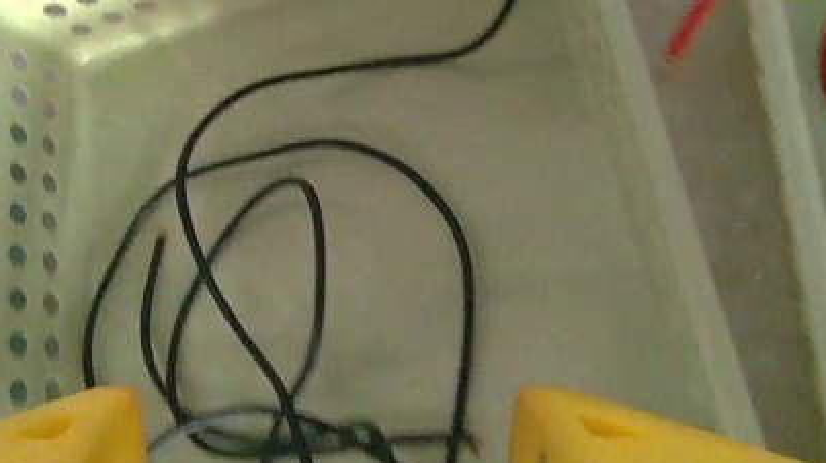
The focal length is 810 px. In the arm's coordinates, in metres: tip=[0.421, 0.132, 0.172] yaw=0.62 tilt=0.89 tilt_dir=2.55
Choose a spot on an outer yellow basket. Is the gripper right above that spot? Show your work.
Outer yellow basket: at (68, 48)
Where the gripper would land: (542, 430)
Error right in the image ≈ -0.167 m
Error up in the image ≈ 0.144 m
Image right, in the arm's axes = (cos(yaw), sin(yaw)) = (cos(0.62), sin(0.62)) = (0.814, 0.581)
Image up, in the arm's axes = (-sin(yaw), cos(yaw)) = (-0.581, 0.814)
Move = error right * image right + error up * image up = -0.167 * (0.814, 0.581) + 0.144 * (-0.581, 0.814) = (-0.220, 0.020) m
New position = tip + move = (0.421, 0.132) + (-0.220, 0.020) = (0.201, 0.152) m
Length of the move = sqrt((-0.220)^2 + 0.020^2) = 0.221 m
Lined up (within 0.02 m)? 0.221 >= 0.02, so no
